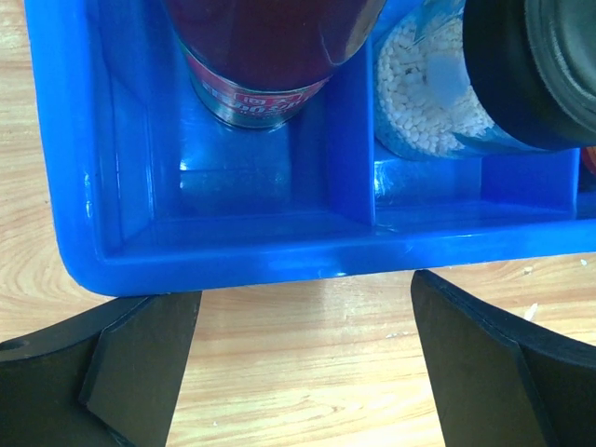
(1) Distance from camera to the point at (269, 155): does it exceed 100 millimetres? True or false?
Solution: True.
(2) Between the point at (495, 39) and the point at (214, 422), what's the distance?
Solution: 202 millimetres.
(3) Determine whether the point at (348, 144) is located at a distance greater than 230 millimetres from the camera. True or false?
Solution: False.
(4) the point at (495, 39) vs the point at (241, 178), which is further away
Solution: The point at (241, 178).
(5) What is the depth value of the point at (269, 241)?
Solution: 118 millimetres.
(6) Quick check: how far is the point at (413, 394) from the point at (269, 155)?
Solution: 153 millimetres.
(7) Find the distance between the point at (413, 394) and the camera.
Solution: 222 millimetres.
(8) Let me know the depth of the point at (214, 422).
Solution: 203 millimetres.
